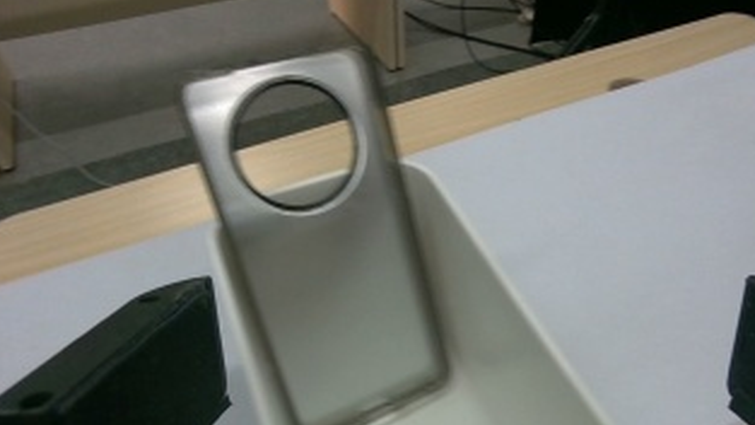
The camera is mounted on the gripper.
Input: Guess how far the bin is from the lens. Spell it out.
Output: Twenty centimetres.
Input: Width of the grey case please. Spell it out.
Output: Seven centimetres.
Input: What's the distance to the grey case from the camera position? Spell it out.
Output: Twenty-three centimetres.
